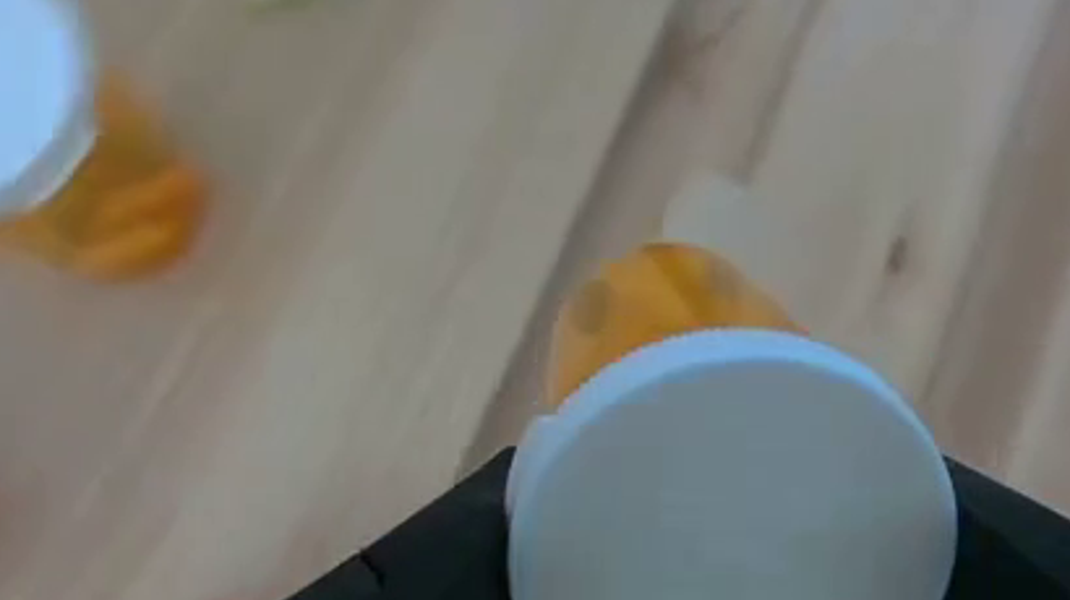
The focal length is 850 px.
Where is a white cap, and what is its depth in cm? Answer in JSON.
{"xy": [734, 512], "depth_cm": 8.2}
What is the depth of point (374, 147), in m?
0.202
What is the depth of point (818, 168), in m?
0.268
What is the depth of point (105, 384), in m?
0.186
